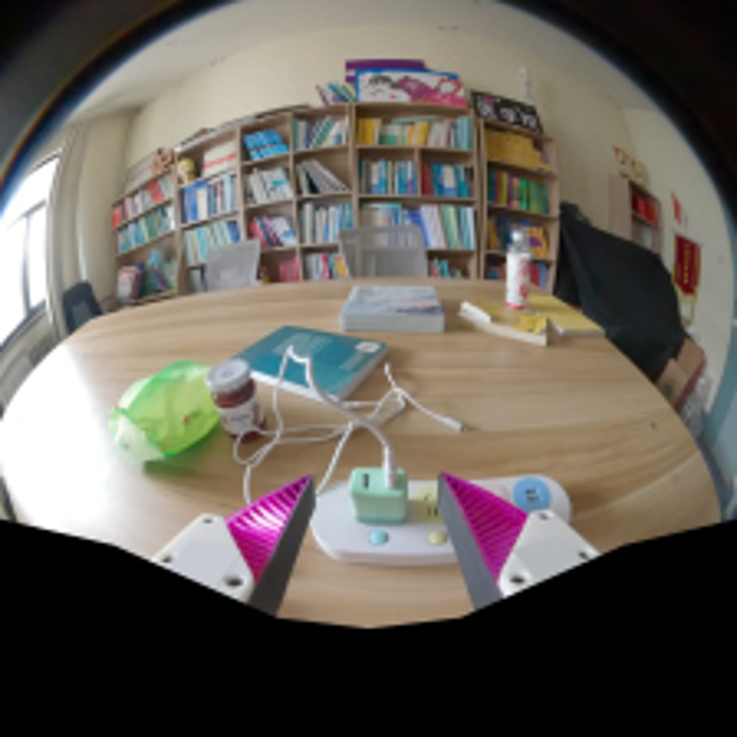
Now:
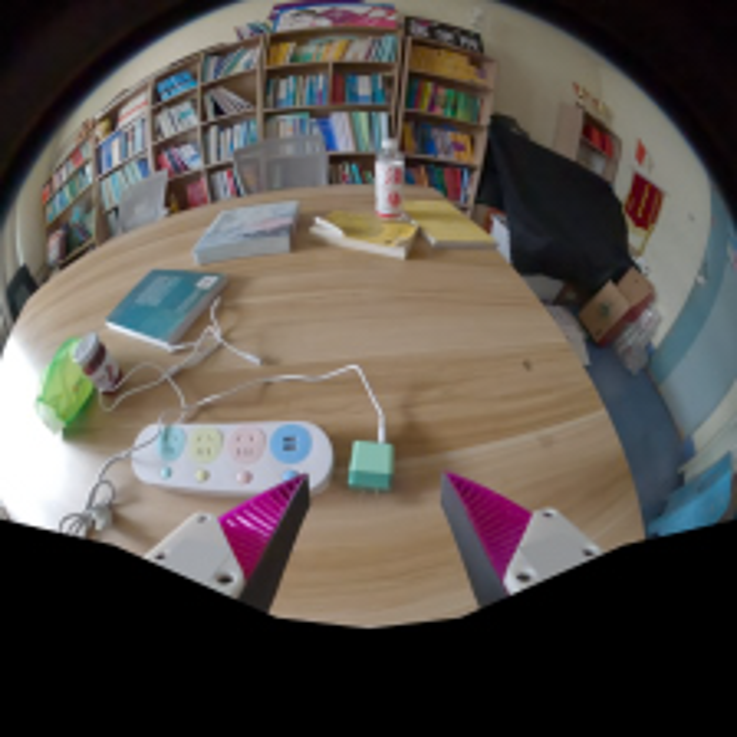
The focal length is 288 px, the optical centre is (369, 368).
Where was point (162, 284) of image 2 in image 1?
[307, 341]
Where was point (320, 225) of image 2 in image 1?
[468, 310]
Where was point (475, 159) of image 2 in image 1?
[550, 254]
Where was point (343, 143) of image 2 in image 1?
[435, 238]
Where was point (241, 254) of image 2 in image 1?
[393, 328]
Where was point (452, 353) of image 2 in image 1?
[608, 421]
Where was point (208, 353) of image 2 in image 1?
[393, 415]
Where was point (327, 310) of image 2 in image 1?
[503, 386]
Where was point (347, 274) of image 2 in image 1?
[505, 356]
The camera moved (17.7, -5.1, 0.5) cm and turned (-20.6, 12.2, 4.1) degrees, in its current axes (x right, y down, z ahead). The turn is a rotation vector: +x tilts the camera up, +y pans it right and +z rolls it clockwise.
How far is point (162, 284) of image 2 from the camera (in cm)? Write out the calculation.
In image 1: (307, 341)
Lens distortion: too large to triangulate
Depth by eye ≈ 43.9 cm
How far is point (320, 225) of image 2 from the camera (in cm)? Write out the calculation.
In image 1: (468, 310)
Lens distortion: too large to triangulate
Depth by eye ≈ 53.9 cm
